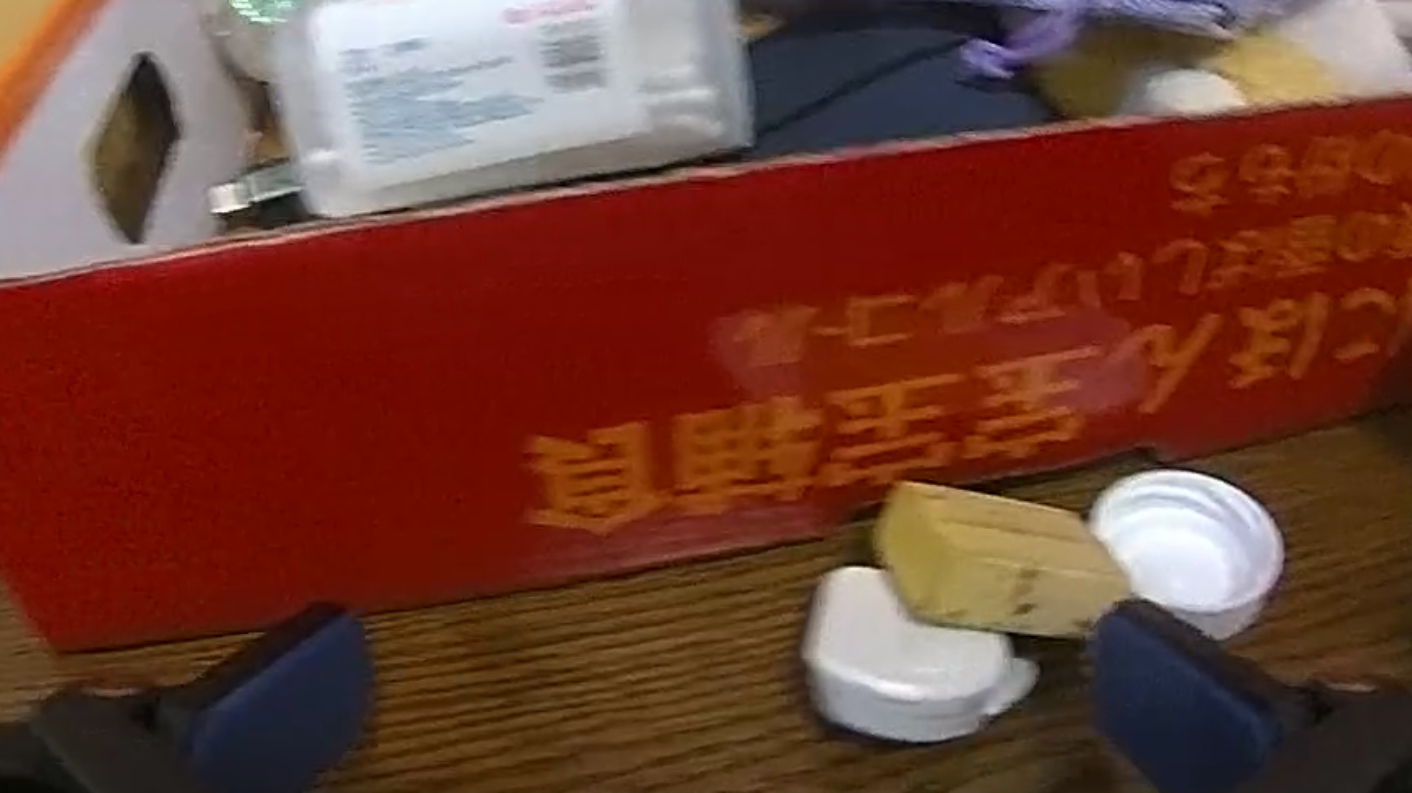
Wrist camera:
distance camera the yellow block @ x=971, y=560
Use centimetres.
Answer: approximately 15.4 centimetres
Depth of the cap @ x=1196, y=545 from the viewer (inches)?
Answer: approximately 6.8 inches
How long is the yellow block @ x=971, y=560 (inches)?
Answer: approximately 1.4 inches
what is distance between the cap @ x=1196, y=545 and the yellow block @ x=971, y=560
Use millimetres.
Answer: approximately 43 millimetres
